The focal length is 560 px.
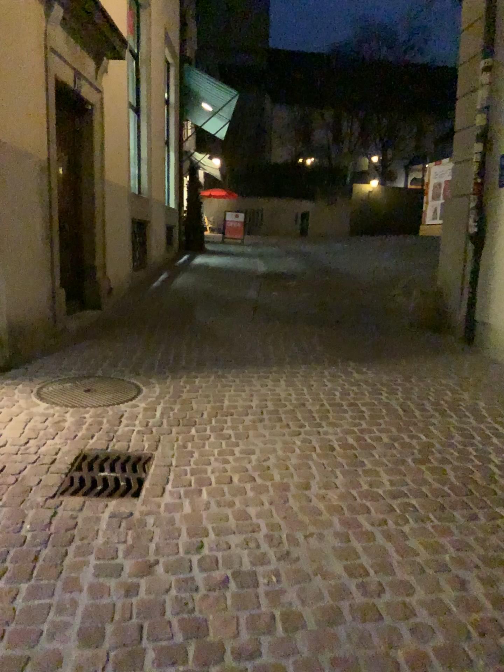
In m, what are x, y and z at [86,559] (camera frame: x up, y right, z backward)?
(-0.85, -0.61, -2.06)

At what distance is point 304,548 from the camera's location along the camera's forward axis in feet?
7.00

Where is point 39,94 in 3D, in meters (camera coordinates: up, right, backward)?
(1.85, -1.67, -4.41)

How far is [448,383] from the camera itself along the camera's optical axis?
4145 mm

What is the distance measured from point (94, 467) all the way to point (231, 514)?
2.71ft

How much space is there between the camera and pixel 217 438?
3.18 meters

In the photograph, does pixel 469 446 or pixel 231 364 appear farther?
pixel 231 364

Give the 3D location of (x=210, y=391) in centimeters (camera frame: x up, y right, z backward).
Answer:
(-44, -29, -392)

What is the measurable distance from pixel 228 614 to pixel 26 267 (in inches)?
138

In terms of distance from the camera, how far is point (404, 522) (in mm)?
2322

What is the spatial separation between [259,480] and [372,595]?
0.91 m

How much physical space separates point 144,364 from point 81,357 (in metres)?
0.57

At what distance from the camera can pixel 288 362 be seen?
456cm

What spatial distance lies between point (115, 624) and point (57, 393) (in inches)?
89.8

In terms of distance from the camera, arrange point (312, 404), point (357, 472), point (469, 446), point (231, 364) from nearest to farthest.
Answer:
point (357, 472), point (469, 446), point (312, 404), point (231, 364)

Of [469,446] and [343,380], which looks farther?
[343,380]

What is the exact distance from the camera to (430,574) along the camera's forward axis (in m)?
1.99

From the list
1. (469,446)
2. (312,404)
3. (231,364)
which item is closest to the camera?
(469,446)

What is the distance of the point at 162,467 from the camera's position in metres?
2.83

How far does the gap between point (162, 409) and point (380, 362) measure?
1.95 metres

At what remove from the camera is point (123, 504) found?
2.46 meters

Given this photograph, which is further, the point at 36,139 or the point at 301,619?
the point at 36,139

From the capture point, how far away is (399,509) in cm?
242
